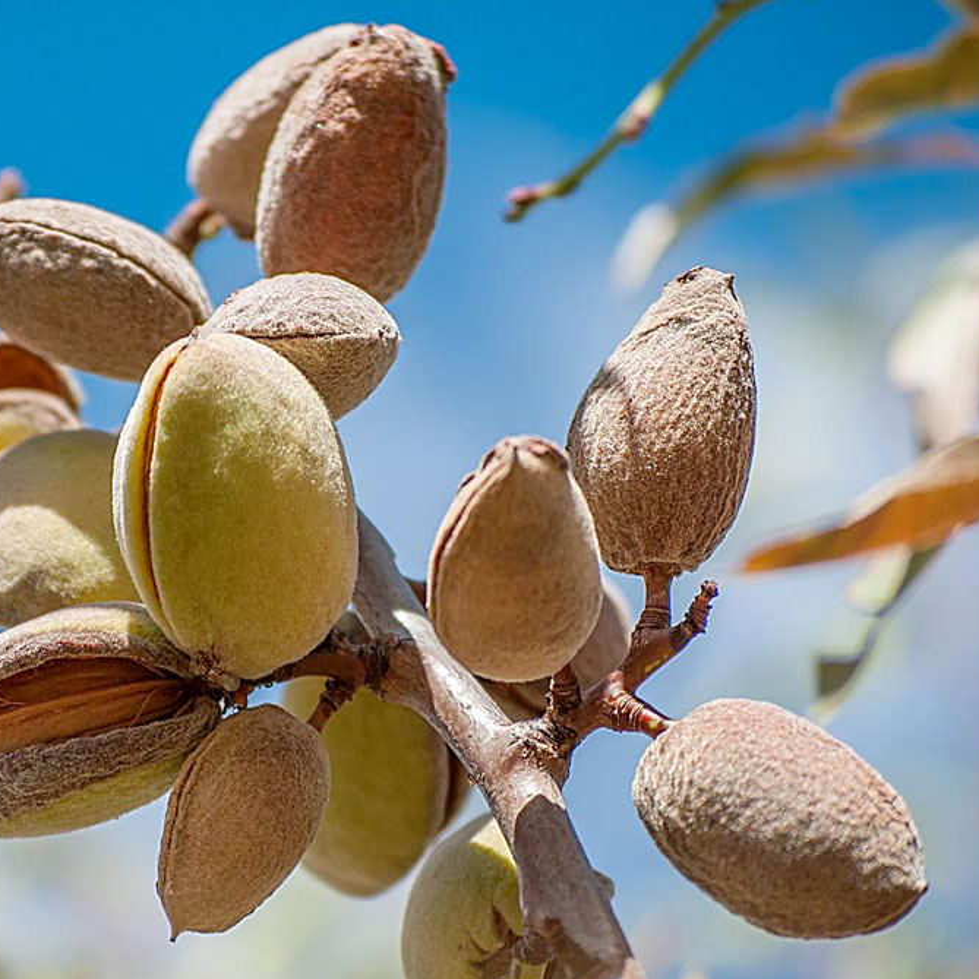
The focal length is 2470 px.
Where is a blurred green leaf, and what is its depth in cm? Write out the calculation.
Location: (738, 182)
Edges: (615, 252), (899, 147)
Size in the image = sqrt((899 - 615)^2 + (252 - 147)^2) = 303 px
Actual size ≈ 5.4 cm
Depth = focal length * actual size / size in the image = 2470 * 5.4 / 303 = 44.0 cm
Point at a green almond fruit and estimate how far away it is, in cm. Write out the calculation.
Location: (233, 507)
Edges: (205, 334), (262, 675)
Size in the image = sqrt((262 - 205)^2 + (675 - 334)^2) = 346 px
Actual size ≈ 3.7 cm
Depth = focal length * actual size / size in the image = 2470 * 3.7 / 346 = 26.4 cm
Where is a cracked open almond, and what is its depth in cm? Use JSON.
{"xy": [60, 725], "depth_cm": 28.2}
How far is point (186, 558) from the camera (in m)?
0.262
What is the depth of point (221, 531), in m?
0.262
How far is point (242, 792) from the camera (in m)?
0.269
